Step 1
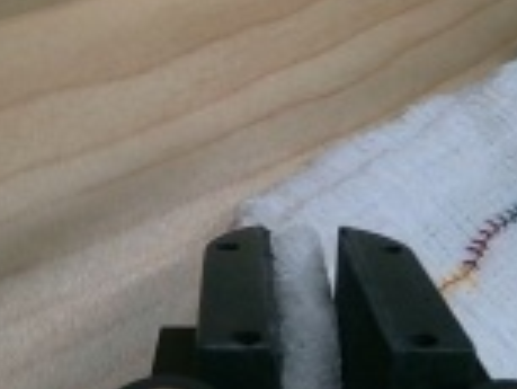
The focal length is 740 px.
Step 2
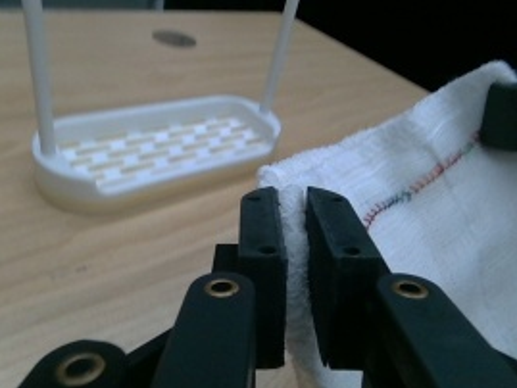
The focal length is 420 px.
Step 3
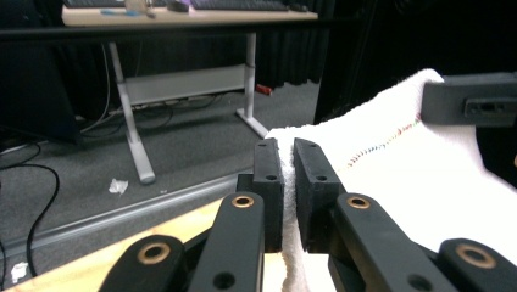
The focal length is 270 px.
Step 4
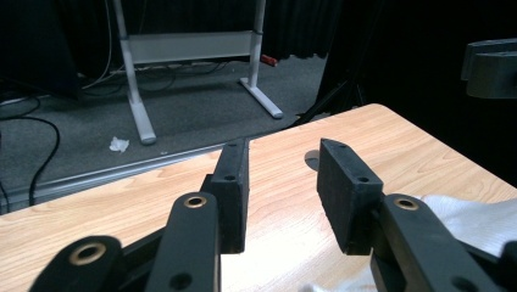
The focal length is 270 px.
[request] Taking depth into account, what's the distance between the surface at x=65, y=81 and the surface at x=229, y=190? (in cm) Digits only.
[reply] 147.1
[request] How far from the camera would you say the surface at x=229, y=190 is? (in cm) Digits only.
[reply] 7.6
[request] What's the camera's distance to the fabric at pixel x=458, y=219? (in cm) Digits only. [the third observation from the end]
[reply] 13.5
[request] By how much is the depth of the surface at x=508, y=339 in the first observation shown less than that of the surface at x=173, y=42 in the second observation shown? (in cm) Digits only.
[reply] 35.0
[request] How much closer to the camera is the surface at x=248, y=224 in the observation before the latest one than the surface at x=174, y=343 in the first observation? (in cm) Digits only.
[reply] 2.4
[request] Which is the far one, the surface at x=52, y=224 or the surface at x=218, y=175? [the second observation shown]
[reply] surface at x=218, y=175
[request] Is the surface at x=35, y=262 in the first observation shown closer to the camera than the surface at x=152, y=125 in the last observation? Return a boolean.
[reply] True
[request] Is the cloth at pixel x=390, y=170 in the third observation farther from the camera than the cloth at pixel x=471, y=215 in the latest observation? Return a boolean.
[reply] False
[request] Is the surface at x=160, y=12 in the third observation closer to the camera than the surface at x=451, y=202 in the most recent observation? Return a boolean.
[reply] False
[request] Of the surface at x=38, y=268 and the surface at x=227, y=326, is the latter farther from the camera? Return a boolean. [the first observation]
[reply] False
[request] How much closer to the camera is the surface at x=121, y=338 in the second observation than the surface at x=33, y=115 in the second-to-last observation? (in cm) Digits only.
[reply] 108.3
